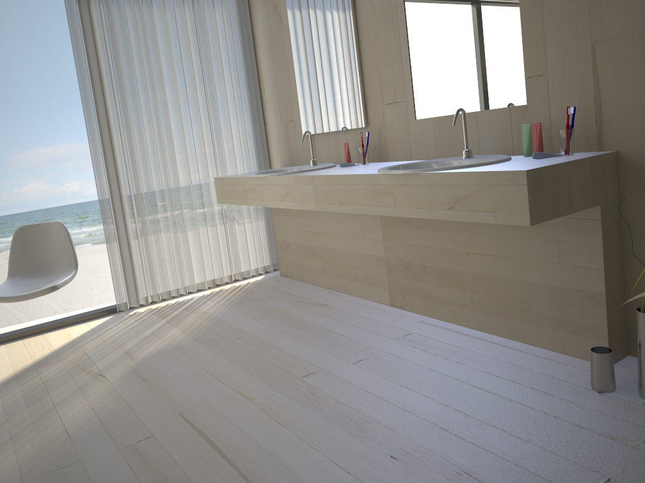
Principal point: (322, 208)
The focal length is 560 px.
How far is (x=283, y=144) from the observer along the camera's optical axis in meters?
3.94

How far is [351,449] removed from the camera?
1700 mm

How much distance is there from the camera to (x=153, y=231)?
360 cm

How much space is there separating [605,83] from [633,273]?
0.70m

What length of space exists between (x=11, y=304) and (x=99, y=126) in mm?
10759

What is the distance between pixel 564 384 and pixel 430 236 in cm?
94

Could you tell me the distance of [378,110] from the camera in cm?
304

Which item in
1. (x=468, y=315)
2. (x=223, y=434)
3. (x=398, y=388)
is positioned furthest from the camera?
(x=468, y=315)

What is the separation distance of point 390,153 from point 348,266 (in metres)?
0.73

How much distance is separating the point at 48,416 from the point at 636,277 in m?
2.29

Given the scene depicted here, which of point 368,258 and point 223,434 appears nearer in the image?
point 223,434

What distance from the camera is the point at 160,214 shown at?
3622mm

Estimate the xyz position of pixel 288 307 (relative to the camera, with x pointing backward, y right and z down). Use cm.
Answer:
(-323, -20, 58)

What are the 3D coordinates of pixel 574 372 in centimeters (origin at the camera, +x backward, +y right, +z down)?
(-202, 91, 60)

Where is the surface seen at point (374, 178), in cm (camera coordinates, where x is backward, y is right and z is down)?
(-232, 22, -12)

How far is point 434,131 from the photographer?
8.93 ft

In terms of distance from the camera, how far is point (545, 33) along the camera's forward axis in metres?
2.16

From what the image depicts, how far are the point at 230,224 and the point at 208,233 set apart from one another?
164 millimetres

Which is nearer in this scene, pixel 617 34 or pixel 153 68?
pixel 617 34

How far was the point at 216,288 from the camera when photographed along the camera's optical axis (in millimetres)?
3891

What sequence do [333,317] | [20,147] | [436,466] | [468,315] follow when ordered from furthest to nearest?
[20,147]
[333,317]
[468,315]
[436,466]

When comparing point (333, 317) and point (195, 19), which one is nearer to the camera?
point (333, 317)

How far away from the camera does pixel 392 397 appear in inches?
78.6
